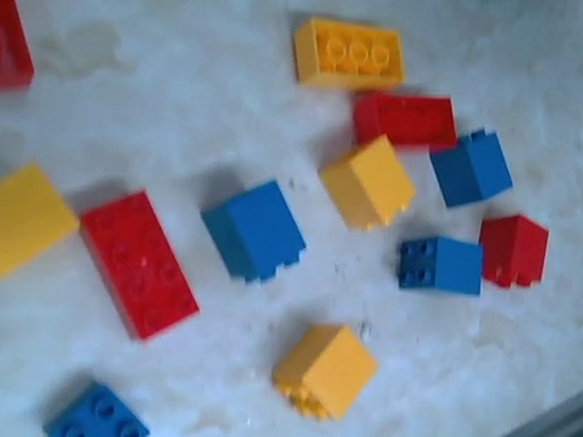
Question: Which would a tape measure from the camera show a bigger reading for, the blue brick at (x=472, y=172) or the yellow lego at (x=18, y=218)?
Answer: The blue brick.

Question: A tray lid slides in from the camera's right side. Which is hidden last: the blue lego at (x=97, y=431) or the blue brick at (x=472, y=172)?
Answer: The blue lego.

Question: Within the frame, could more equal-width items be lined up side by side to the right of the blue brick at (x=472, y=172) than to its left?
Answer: No.

